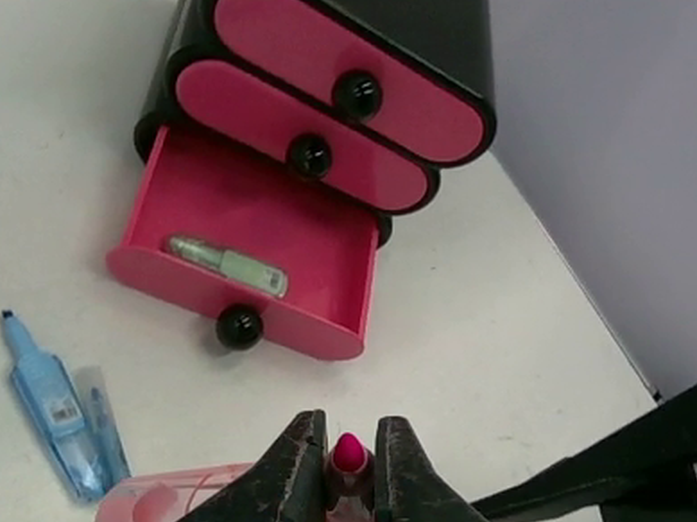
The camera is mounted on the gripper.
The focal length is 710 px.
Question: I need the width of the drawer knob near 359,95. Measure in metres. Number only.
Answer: 0.028

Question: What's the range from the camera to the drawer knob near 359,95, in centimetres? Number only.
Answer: 40.4

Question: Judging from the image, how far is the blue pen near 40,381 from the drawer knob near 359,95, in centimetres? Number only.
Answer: 23.8

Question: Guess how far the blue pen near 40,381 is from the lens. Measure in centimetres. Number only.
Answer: 37.9

